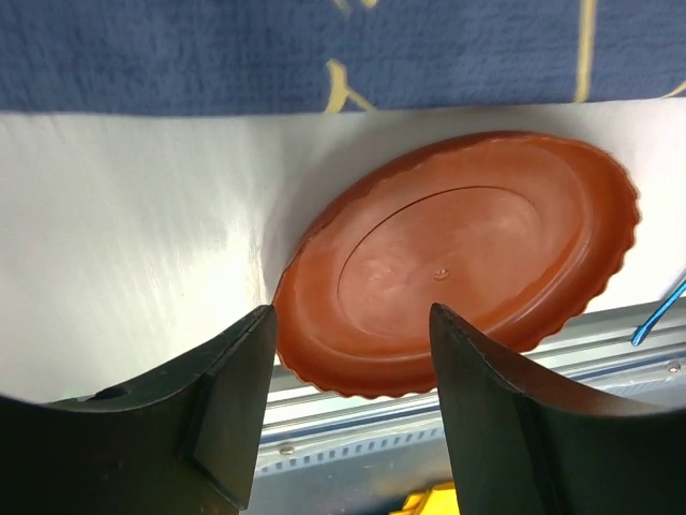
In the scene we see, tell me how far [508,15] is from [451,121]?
0.035 m

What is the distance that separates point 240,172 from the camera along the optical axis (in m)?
0.140

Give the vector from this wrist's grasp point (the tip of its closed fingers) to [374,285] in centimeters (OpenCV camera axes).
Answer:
(1.2, -0.6, 5.3)

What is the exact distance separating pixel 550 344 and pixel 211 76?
0.283 meters

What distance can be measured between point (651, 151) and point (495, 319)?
0.115 m

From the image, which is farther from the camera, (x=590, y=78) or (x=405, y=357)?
(x=405, y=357)

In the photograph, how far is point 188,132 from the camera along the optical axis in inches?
4.95

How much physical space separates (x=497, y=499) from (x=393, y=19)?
11.8 cm

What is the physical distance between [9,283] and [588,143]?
22.8cm

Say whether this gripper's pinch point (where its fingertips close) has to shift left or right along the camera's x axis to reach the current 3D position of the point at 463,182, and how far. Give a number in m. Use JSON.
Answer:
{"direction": "right", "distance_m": 0.045}

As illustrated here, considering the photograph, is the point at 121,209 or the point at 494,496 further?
the point at 121,209

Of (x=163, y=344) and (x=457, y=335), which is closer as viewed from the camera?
(x=457, y=335)

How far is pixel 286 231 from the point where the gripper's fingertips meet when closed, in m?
0.041

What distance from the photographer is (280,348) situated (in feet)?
0.631

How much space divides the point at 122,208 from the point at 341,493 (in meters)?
0.381

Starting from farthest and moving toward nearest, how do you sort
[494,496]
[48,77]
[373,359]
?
[373,359]
[48,77]
[494,496]

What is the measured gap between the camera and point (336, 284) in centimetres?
19.3

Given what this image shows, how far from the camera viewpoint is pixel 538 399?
64 mm

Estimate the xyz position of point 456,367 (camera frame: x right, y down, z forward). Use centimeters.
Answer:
(2.7, 2.8, 10.6)

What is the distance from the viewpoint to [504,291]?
0.761 feet

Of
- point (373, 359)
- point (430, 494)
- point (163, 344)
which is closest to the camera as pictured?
point (163, 344)

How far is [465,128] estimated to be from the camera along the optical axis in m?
0.148

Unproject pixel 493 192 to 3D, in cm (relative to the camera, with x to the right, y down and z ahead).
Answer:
(6.1, -2.7, 17.4)

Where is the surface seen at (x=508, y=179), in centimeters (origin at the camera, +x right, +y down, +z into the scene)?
(6.5, -3.2, 17.0)

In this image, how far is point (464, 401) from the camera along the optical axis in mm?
98

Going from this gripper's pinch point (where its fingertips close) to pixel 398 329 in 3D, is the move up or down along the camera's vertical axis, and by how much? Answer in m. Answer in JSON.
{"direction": "down", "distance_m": 0.021}

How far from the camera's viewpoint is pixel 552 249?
0.696ft
